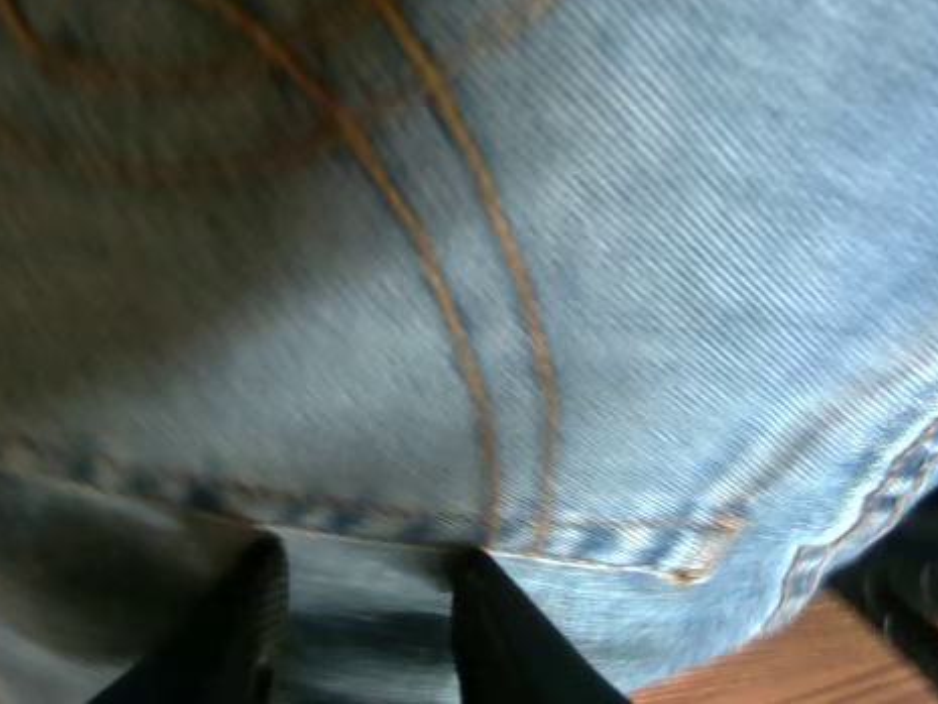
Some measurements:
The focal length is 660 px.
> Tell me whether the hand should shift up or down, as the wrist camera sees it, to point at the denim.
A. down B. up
B
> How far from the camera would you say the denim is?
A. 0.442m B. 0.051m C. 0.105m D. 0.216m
C
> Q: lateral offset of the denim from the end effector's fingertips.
right: 0.003m
